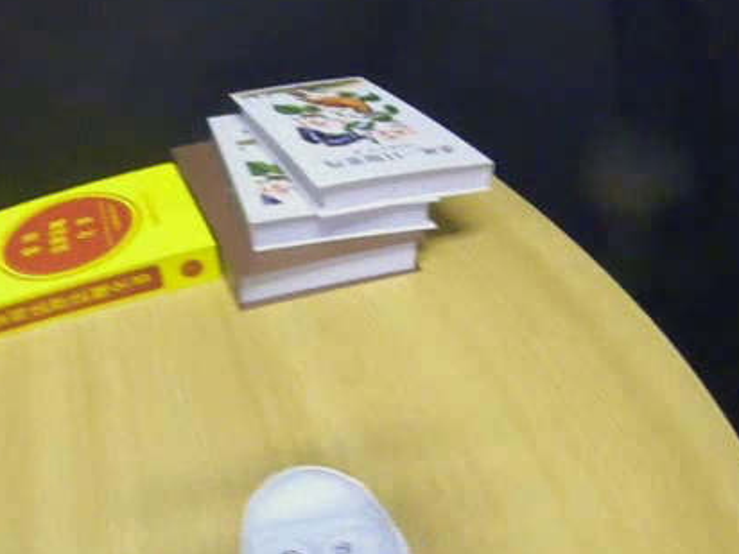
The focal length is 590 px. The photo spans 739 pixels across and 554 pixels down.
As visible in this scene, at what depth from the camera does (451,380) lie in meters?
0.40

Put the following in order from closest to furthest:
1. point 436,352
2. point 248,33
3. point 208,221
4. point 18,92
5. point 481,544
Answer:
point 481,544, point 436,352, point 208,221, point 18,92, point 248,33

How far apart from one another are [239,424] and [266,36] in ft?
1.72

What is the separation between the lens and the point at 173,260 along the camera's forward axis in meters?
0.45

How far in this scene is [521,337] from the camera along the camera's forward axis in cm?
43.9

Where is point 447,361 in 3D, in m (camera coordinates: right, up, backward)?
(0.056, -0.063, -0.411)

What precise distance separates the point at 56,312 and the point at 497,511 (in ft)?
1.21

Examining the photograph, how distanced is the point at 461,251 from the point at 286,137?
0.18m

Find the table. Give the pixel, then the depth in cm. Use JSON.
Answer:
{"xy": [546, 461], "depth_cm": 34.6}

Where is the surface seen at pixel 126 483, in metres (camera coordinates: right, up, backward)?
(-0.140, -0.140, -0.306)

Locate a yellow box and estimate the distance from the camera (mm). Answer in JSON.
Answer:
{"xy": [70, 255], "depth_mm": 446}

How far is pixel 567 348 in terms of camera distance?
1.422ft

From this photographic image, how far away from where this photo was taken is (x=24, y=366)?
384 mm

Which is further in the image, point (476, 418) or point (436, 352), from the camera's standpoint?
point (436, 352)

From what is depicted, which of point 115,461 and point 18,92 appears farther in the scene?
point 18,92

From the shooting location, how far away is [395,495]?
1.039 feet

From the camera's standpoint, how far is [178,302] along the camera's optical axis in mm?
453

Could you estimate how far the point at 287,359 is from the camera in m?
0.40

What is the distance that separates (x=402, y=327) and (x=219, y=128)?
31.3 cm
